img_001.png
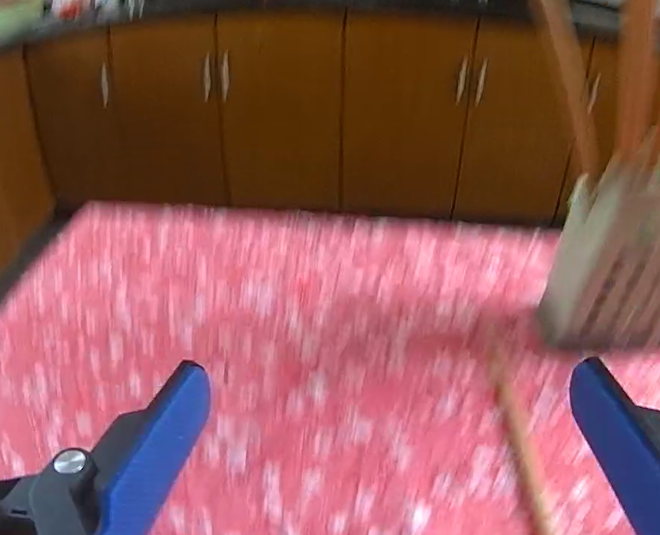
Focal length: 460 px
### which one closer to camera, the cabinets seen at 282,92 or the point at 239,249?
the point at 239,249

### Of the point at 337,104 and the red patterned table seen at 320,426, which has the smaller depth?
the red patterned table seen at 320,426

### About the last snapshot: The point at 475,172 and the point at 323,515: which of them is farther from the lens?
the point at 475,172

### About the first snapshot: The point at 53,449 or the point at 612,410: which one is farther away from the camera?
the point at 53,449

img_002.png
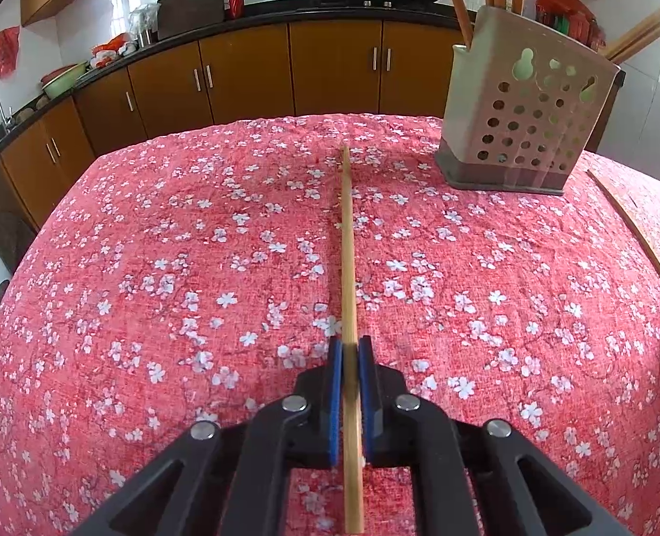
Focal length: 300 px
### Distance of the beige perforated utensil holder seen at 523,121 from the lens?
157 millimetres

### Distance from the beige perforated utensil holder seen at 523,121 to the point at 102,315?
309 millimetres

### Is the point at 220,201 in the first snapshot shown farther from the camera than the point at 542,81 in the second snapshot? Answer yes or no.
yes

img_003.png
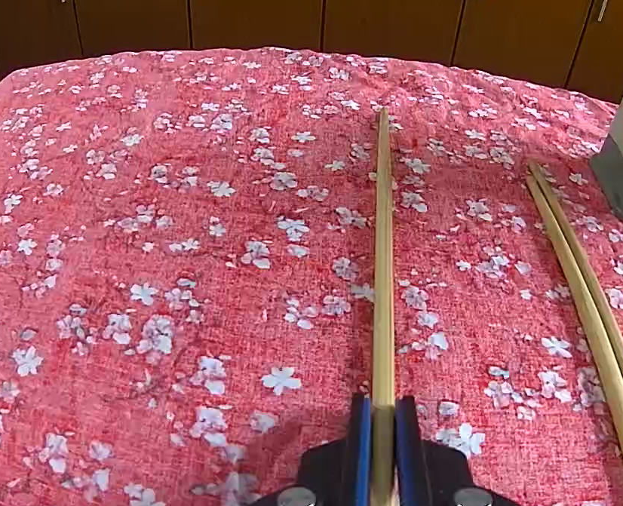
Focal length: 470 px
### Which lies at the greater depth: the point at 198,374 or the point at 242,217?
the point at 242,217

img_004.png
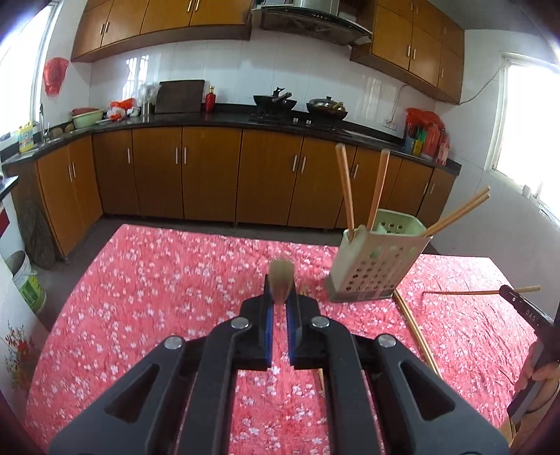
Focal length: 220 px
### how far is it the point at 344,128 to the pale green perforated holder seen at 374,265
1798 millimetres

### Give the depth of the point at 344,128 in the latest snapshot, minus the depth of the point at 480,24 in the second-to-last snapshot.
610 millimetres

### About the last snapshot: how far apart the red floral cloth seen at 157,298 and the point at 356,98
2029 millimetres

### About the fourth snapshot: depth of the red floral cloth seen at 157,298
268 millimetres

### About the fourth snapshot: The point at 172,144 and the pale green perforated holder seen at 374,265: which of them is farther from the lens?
the point at 172,144

